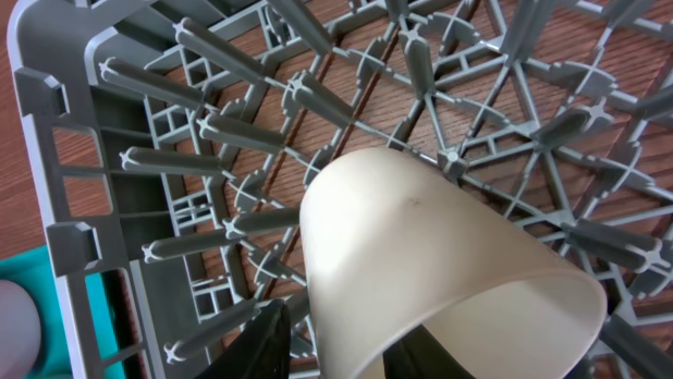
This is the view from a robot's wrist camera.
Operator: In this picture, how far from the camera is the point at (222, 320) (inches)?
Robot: Approximately 8.4 in.
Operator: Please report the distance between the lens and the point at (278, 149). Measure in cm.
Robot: About 24.2 cm from the camera.
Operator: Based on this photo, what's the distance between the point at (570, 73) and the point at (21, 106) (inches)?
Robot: Approximately 12.1 in.
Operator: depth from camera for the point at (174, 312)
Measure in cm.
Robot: Maybe 24.4 cm.
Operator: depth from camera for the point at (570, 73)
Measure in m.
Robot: 0.185 m, roughly.
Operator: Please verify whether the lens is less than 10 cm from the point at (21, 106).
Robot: no
